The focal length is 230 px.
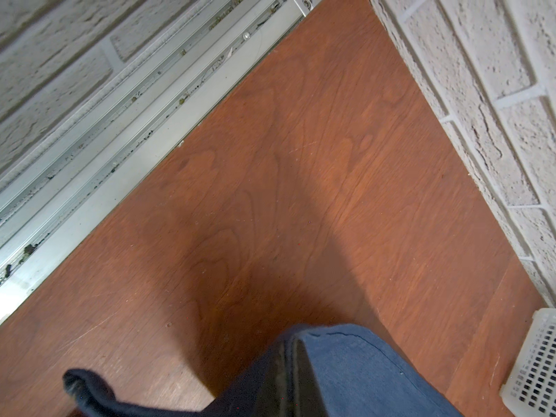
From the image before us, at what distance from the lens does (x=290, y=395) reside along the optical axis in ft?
0.229

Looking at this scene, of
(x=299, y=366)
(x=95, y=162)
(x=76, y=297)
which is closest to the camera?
(x=299, y=366)

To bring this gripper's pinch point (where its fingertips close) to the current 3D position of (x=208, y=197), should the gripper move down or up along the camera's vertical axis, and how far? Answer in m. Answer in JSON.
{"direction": "up", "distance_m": 0.064}

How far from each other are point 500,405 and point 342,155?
55.6cm

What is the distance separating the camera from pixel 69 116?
0.237 metres

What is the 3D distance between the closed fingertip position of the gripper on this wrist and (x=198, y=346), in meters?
0.185

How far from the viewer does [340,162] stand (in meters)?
0.290

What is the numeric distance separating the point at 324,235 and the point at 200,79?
0.702 feet

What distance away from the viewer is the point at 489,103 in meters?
0.286

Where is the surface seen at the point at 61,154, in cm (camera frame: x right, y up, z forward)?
(-21.5, 5.0, 24.6)

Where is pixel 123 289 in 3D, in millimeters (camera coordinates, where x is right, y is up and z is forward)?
(-140, -70, 218)

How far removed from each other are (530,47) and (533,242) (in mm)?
325

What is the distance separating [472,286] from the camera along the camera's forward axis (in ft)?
1.244

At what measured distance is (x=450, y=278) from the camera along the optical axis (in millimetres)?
360

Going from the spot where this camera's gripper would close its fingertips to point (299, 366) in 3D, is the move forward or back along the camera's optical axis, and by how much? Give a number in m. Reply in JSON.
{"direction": "back", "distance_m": 0.017}

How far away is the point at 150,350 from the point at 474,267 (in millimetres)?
485

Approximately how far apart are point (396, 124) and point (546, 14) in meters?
0.149

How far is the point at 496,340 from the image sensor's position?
40.5 cm

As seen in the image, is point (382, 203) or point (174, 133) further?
point (382, 203)

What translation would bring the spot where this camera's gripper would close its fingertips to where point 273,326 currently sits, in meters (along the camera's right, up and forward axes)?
(-0.008, -0.071, 0.171)

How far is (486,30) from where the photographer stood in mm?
243

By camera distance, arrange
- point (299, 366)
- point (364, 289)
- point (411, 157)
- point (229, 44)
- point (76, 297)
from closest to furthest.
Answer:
1. point (299, 366)
2. point (76, 297)
3. point (229, 44)
4. point (364, 289)
5. point (411, 157)

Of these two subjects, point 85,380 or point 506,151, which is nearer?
point 85,380

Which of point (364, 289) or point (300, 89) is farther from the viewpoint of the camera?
point (364, 289)

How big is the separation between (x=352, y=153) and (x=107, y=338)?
12.38 inches

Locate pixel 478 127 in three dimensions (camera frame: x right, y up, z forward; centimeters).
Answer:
(28.0, 10.5, 31.5)

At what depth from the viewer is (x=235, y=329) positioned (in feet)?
0.820
